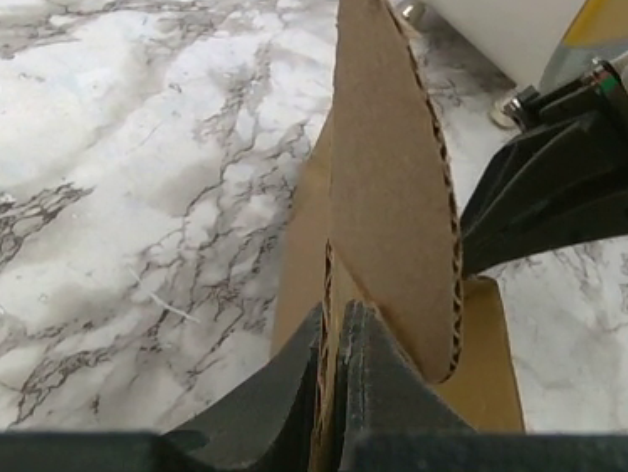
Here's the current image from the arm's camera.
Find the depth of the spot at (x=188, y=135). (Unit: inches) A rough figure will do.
15

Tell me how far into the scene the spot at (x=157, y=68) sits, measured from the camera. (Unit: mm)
412

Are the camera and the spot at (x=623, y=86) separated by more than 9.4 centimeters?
Yes.

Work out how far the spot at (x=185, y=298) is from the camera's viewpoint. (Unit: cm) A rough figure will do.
31

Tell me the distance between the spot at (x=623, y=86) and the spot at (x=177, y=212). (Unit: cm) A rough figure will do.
22

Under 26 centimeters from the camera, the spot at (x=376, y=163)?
Yes.

